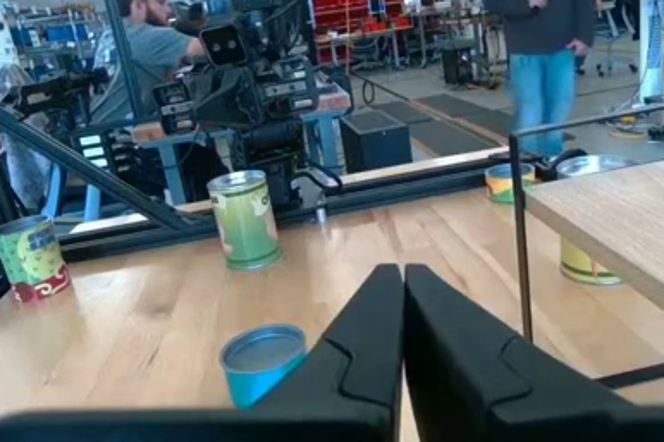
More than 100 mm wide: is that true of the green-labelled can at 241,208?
nope
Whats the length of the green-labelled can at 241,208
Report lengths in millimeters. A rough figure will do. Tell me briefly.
About 113 mm, I think.
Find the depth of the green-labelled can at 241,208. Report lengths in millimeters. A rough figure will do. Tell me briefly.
About 619 mm.
